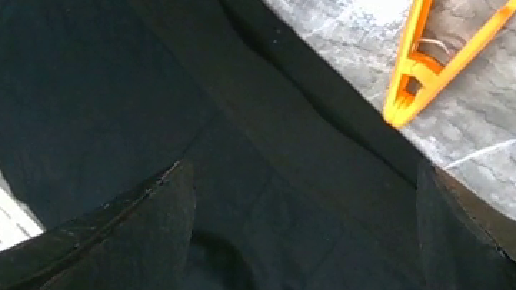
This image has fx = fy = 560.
Q1. How far forward of the tool tip is the orange clip, along the tool axis?
A1. 6.3 centimetres.

Q2. Where is the orange clip left-right relative to the gripper fingers, and how far?
A2. Right: 4.0 centimetres.

